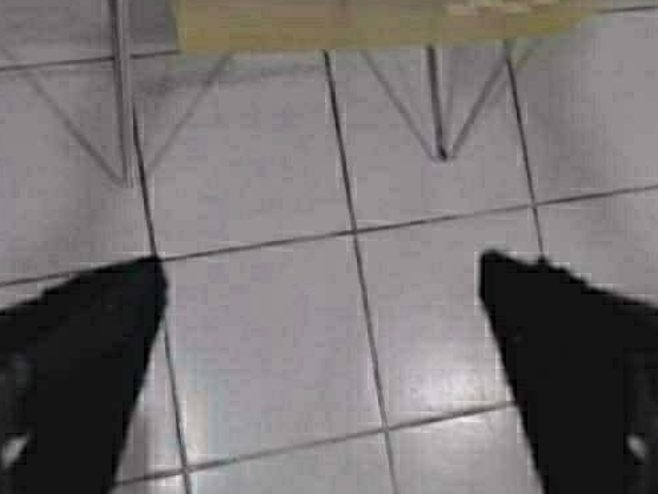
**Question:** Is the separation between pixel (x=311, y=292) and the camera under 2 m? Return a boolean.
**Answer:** true

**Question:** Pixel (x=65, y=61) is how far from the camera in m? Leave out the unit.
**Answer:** 1.18

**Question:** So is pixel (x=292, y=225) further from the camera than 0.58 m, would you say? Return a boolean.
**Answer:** true

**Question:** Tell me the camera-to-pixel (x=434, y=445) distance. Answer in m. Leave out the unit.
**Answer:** 1.25

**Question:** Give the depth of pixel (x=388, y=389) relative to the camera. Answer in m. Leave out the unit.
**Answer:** 1.24

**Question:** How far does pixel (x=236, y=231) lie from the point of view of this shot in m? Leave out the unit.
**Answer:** 1.21

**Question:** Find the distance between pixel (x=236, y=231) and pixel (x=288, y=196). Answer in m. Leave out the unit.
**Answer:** 0.09

